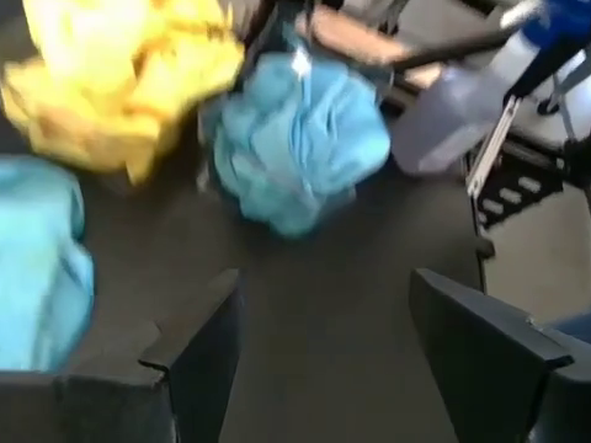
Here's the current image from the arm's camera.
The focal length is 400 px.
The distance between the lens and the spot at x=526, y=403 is 6.2 centimetres.
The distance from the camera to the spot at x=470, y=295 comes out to 8.6 centimetres.
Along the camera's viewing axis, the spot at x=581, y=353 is 6.3 centimetres out.
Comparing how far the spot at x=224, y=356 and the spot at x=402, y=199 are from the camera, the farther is the spot at x=402, y=199.
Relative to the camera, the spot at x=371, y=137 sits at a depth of 44.1 centimetres.
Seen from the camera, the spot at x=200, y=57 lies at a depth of 38.5 centimetres.
